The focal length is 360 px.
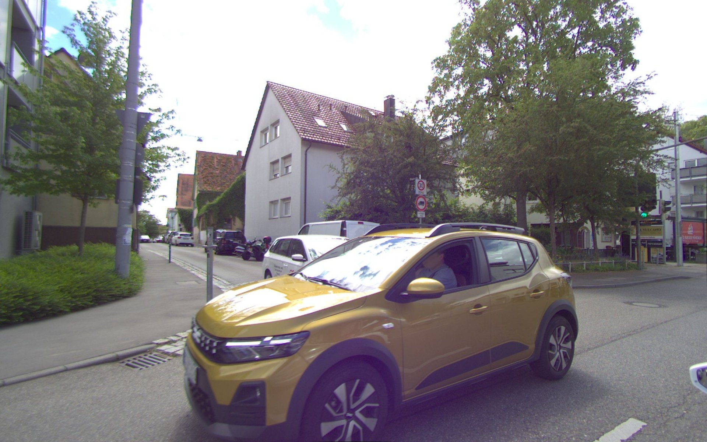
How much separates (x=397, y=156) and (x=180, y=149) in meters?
8.10

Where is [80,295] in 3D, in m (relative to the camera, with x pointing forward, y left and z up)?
(7.14, 5.42, -1.36)

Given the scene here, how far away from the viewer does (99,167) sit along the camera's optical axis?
11.1m

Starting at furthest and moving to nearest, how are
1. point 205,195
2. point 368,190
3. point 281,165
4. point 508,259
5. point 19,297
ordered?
point 205,195 > point 281,165 > point 368,190 > point 19,297 > point 508,259

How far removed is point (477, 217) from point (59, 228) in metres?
22.2

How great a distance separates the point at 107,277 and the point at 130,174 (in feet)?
8.16

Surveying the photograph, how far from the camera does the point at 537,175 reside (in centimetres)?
1383

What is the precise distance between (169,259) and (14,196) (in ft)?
22.1

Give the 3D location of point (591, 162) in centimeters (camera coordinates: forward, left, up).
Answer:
(1311, -851, 212)

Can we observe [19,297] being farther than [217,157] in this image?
No

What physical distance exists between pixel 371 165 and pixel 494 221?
43.4ft

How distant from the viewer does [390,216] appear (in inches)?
665

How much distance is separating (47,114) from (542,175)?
1619 centimetres

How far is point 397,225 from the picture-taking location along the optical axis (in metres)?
18.9

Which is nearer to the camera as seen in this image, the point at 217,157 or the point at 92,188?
the point at 92,188

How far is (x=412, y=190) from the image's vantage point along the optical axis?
13473 millimetres

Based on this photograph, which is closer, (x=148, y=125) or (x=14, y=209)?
(x=148, y=125)

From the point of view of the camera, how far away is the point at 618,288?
10.4 meters

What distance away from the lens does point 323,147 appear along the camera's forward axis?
2329 cm

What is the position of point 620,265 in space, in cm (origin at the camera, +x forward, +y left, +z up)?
(1624, -1185, -177)

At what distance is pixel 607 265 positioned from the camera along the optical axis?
15.6m

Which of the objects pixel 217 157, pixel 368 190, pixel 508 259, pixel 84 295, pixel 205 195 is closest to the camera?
pixel 508 259

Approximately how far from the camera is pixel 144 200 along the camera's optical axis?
43.9 feet
